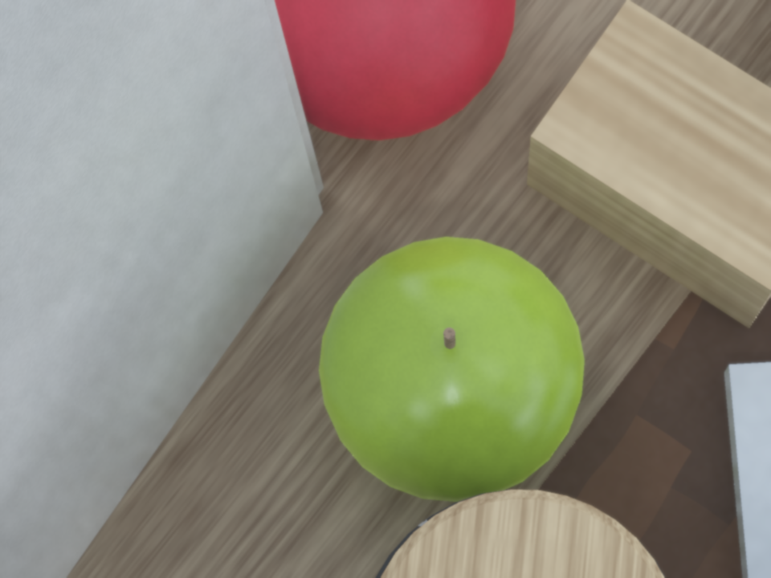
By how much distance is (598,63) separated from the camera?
45.8 cm

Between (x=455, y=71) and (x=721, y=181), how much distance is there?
6.5 cm

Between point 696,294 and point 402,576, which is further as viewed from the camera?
point 696,294

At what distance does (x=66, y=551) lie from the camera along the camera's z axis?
0.460 meters

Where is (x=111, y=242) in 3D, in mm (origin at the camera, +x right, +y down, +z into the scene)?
(-49, -8, 358)

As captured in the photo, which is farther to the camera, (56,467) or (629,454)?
(629,454)

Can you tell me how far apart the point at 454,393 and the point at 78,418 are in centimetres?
8.0

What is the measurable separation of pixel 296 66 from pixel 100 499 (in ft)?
0.359

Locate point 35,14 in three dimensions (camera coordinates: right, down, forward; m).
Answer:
(-0.048, -0.037, 0.273)

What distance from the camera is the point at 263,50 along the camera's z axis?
1.225 ft

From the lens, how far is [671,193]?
450 millimetres

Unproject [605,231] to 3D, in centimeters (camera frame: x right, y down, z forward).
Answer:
(5.3, -1.4, 48.5)

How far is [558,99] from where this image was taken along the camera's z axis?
1.497ft

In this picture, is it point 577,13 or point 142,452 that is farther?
point 577,13

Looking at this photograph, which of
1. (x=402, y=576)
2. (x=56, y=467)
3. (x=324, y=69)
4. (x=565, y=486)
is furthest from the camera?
(x=565, y=486)

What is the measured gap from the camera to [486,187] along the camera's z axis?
49.2 centimetres

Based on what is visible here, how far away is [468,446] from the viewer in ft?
1.408

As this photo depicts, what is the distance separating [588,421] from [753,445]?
1.55 inches

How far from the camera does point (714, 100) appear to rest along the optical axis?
45.4cm

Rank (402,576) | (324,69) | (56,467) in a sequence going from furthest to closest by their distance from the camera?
(324,69)
(56,467)
(402,576)

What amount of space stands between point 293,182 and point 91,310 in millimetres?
90

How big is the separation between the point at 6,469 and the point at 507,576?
0.099 meters

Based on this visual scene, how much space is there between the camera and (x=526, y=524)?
359mm
